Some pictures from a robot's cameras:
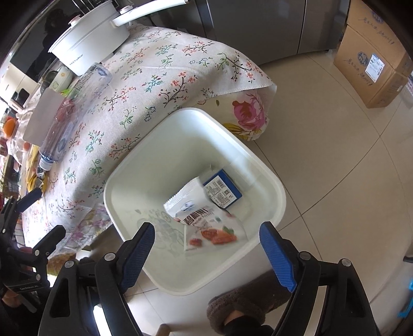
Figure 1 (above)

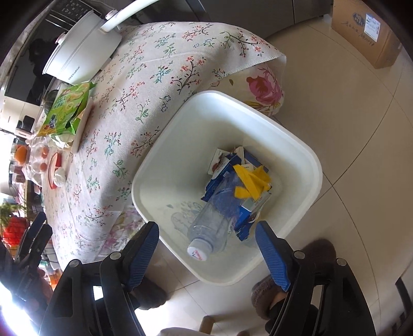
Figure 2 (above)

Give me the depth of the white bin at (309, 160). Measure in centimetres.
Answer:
15.8 centimeters.
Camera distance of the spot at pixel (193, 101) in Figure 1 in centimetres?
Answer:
23.0 centimeters.
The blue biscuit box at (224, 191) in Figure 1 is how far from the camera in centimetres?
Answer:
42.2 centimeters.
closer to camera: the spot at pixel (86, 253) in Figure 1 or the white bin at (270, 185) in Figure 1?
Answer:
The white bin at (270, 185) in Figure 1.
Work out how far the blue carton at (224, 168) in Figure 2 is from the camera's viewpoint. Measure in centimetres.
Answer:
36.1 centimeters.
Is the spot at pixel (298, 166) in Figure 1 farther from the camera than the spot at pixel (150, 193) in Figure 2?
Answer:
Yes.
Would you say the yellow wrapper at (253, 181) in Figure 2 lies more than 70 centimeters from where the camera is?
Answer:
No.
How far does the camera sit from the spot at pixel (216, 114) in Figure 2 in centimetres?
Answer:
25.3 centimeters.
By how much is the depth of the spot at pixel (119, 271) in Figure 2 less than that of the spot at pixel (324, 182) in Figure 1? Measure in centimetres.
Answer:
34.1 centimeters.
